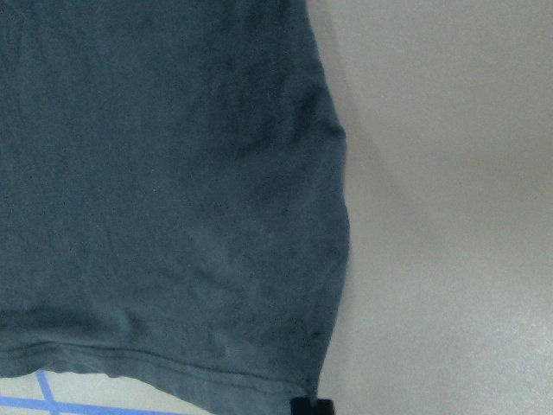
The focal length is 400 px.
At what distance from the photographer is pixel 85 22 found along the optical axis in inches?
8.75

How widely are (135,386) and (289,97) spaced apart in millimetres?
238

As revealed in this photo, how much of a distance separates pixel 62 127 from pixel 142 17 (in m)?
0.088

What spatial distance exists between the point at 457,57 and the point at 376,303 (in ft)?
0.416

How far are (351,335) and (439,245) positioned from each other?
2.81 inches

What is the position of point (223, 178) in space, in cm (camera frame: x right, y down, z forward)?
(-3.0, -1.5, 22.1)

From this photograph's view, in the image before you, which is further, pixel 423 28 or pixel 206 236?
pixel 206 236

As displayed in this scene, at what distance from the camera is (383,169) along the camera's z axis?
195 mm

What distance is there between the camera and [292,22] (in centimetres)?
18.7

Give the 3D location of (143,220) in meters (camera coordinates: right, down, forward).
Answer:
(-0.083, 0.009, 0.247)

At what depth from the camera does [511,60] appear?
167mm

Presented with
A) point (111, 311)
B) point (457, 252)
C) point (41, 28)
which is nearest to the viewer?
point (457, 252)

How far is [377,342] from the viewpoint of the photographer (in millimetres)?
222

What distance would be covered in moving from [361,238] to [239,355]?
111 millimetres

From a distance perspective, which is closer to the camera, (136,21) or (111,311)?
(136,21)

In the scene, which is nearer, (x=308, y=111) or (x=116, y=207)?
(x=308, y=111)

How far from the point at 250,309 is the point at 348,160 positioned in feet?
0.347

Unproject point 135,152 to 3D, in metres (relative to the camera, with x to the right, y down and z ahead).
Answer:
(-0.084, -0.032, 0.235)

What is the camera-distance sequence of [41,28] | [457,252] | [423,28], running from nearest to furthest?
[423,28]
[457,252]
[41,28]

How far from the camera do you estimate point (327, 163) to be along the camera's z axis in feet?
0.654

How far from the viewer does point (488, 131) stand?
17.7cm

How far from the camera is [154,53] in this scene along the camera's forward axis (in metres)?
0.214

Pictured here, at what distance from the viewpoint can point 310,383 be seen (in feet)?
0.777
